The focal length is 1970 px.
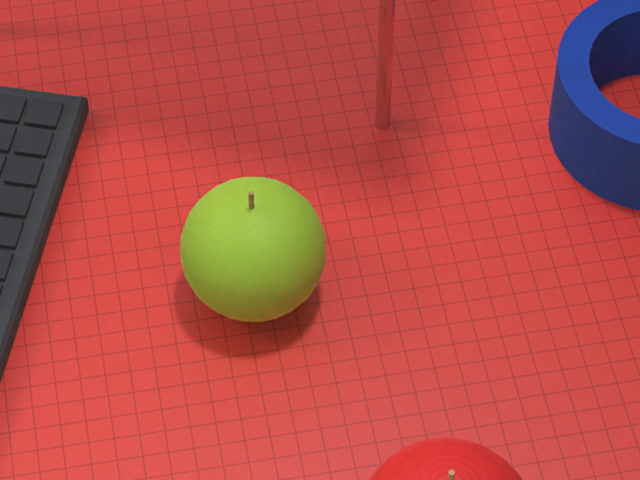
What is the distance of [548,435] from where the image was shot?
2.912 ft

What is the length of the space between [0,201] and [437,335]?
0.219 metres

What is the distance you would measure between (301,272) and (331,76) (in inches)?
6.47

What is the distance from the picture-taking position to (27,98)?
39.03 inches

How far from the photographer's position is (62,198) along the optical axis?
970 mm

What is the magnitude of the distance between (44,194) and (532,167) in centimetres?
24.1

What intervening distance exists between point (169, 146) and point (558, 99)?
0.195 m

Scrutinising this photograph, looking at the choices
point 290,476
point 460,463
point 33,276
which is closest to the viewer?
point 460,463

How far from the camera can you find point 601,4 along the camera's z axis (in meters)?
0.985

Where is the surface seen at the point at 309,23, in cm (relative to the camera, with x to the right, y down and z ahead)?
(-0.6, -11.4, 104.3)

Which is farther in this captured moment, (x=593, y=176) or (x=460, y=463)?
(x=593, y=176)

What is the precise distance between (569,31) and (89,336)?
10.99 inches

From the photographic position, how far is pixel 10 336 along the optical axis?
35.75 inches

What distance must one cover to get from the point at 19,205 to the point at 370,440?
207mm

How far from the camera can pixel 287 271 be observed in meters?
0.885

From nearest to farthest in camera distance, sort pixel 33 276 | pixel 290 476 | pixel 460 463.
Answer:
pixel 460 463, pixel 290 476, pixel 33 276

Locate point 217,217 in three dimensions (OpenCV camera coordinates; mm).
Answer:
(-46, -10, 887)

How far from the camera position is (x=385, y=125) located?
995mm

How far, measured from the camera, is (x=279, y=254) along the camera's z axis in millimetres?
882

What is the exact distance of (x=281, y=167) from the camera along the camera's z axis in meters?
0.982

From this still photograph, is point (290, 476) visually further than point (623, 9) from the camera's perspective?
No

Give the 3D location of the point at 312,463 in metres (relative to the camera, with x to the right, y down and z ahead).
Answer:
(-0.003, 0.099, 0.878)
